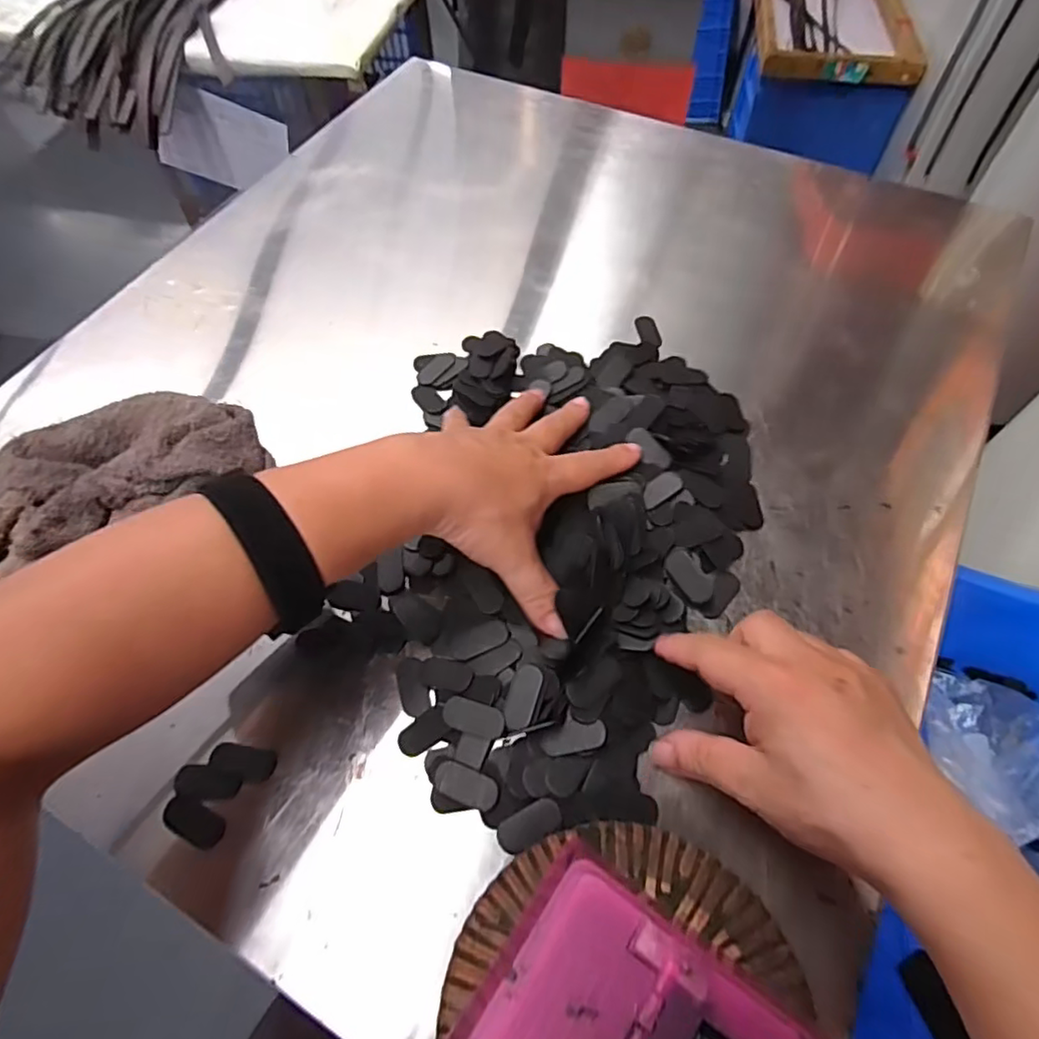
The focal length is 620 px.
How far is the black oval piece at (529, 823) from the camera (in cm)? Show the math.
Endpoints: (499, 843), (559, 807)
True size ~ 3.4 cm
Apparent size = sqrt((559 - 499)**2 + (843 - 807)**2) = 70 px
Distance = focal length * true size / apparent size = 620 * 3.4 / 70 = 30.1 cm
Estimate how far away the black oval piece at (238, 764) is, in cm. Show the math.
Endpoints: (209, 755), (274, 770)
True size ~ 3.5 cm
Apparent size = sqrt((274 - 209)**2 + (770 - 755)**2) = 67 px
Distance = focal length * true size / apparent size = 620 * 3.5 / 67 = 32.4 cm
